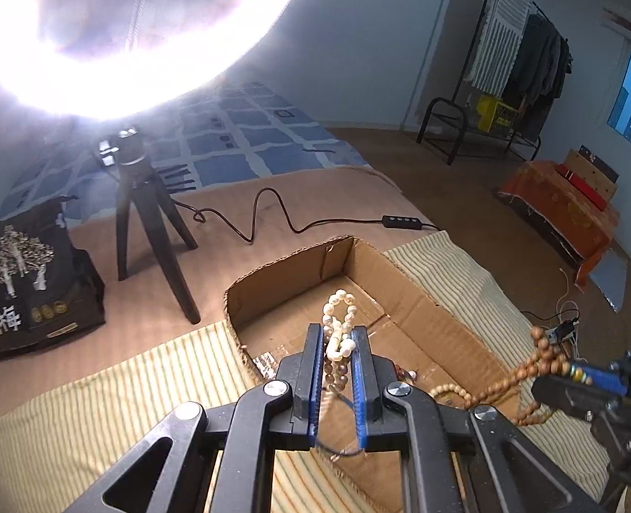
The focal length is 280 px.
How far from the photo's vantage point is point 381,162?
1433 millimetres

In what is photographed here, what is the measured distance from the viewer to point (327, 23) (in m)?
1.174

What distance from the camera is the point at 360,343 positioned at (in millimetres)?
103

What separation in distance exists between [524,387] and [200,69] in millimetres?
481

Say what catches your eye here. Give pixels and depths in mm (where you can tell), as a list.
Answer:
- black tripod (149, 210): 224 mm
- beads (532, 366)
- white pearl necklace (340, 311)
- controller (401, 221): 445 mm
- open cardboard box (449, 320): 254 mm
- black printed bag (29, 284)

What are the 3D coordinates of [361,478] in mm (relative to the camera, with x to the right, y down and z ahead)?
(35, 186, 183)

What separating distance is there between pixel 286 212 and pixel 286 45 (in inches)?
51.50

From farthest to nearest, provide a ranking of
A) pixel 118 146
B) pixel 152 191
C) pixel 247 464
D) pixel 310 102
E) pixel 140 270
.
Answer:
pixel 310 102, pixel 140 270, pixel 152 191, pixel 118 146, pixel 247 464

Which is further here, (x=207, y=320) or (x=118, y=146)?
(x=207, y=320)

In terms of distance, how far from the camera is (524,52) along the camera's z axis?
119.6 centimetres

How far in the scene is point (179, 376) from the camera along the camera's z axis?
23.2 cm

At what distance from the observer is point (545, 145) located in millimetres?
1985

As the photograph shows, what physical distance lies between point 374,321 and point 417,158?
152.2cm

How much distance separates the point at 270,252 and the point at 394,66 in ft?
5.897

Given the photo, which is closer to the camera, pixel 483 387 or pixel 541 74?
pixel 483 387

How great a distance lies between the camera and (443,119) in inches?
61.67

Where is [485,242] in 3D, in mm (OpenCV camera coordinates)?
(722, -64, 1056)

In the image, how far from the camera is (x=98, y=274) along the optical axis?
0.273m
